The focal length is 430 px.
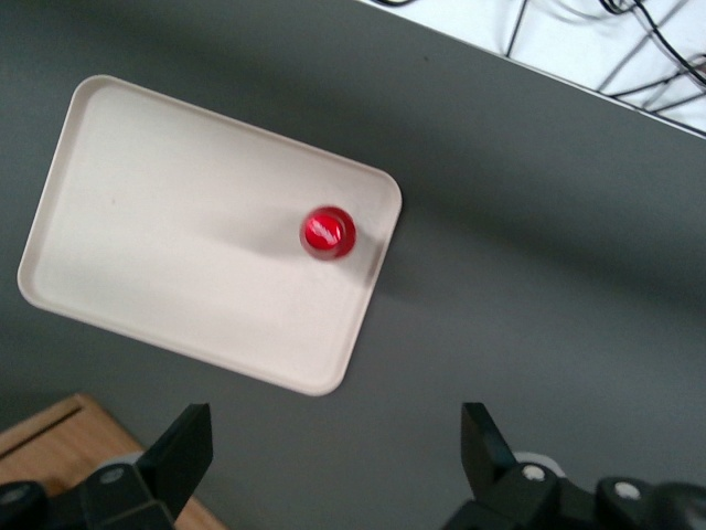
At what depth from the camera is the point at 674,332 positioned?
0.52 meters

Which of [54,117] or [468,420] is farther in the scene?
[54,117]

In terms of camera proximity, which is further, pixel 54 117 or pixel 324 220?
pixel 54 117

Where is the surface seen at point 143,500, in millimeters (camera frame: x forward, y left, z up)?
(82, 42, -46)

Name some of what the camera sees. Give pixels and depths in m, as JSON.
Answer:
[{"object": "coke bottle", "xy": [328, 232], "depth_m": 0.363}, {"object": "tray", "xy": [167, 221], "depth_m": 0.482}]

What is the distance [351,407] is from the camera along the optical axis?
0.50 m

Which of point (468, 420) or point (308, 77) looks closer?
point (468, 420)

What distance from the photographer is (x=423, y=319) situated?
1.643 ft

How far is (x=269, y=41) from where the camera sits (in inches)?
18.76

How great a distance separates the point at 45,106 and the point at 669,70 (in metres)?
0.72

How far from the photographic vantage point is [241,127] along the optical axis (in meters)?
0.48

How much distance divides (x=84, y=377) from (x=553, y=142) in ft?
2.00

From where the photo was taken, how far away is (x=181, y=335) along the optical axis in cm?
48.8

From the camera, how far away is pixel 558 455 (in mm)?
517

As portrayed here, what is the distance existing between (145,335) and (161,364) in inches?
1.55

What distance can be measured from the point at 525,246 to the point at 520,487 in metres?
0.45

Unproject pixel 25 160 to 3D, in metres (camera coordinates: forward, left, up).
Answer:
(0.471, 0.372, 0.117)

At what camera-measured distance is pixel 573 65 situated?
0.49 meters
